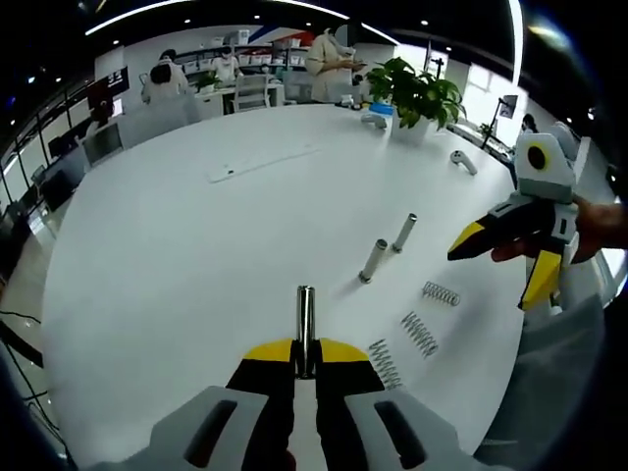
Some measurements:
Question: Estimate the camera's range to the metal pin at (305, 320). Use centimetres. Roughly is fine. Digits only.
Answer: 12

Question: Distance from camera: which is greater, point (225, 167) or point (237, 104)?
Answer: point (237, 104)

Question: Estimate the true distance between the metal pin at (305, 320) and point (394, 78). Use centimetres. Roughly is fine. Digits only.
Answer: 77

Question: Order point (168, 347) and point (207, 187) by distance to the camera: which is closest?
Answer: point (168, 347)

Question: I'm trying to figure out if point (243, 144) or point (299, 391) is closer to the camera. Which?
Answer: point (299, 391)

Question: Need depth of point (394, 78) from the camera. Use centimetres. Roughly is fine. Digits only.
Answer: 49

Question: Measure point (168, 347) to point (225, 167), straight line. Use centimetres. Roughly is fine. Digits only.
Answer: 36

